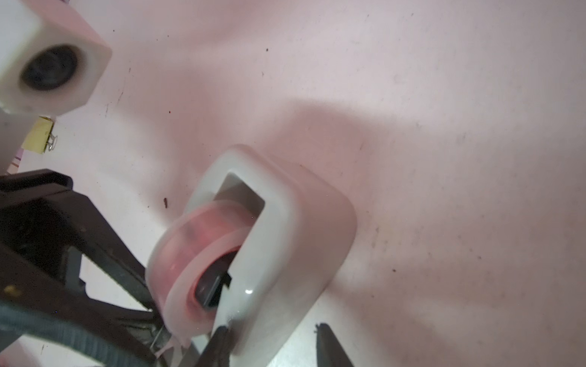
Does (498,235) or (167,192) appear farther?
(167,192)

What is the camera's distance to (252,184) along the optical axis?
9.8 cm

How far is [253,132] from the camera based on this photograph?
0.166 metres

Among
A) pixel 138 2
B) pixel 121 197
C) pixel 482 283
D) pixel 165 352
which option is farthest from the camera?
pixel 138 2

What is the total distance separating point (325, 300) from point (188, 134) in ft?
0.519

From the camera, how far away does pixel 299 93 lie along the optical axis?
155 millimetres

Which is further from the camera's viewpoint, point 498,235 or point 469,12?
point 469,12

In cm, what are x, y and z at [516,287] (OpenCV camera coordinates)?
(7.8, 3.4, 9.2)

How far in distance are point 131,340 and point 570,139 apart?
0.176 m

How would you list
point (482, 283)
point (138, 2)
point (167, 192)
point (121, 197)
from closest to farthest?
point (482, 283) → point (167, 192) → point (121, 197) → point (138, 2)

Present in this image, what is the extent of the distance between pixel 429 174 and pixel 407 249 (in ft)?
0.103

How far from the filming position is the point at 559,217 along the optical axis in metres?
0.091

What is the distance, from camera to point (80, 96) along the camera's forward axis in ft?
0.350

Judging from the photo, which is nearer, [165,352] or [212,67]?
[165,352]

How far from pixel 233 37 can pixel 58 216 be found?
0.161 m

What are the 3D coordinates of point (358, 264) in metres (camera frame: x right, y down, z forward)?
(0.030, 0.035, 0.119)

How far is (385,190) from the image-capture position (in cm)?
11.9

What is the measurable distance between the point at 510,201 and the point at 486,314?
39mm

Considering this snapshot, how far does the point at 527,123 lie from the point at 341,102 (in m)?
0.075

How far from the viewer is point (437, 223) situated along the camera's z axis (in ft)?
0.351

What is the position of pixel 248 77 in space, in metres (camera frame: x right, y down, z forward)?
(-0.032, -0.069, 0.180)

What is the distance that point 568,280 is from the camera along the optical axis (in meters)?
0.087

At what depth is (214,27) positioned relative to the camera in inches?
8.51
